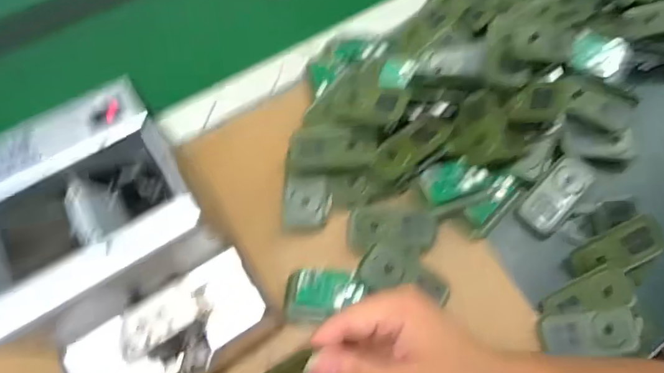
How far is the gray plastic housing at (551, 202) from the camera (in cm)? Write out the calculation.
Edges: (586, 163), (526, 228)
True size ≈ 8.3 cm
Size in pixels = √((586 - 526)² + (228 - 163)²) = 88 px
Focal length ≈ 490 px
Depth = focal length · true size / size in pixels = 490 · 8.3 / 88 = 46.2 cm
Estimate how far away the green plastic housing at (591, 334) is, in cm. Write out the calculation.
Edges: (538, 339), (644, 326)
True size ≈ 8.6 cm
Size in pixels = √((644 - 538)² + (339 - 326)²) = 107 px
Depth = focal length · true size / size in pixels = 490 · 8.6 / 107 = 39.4 cm
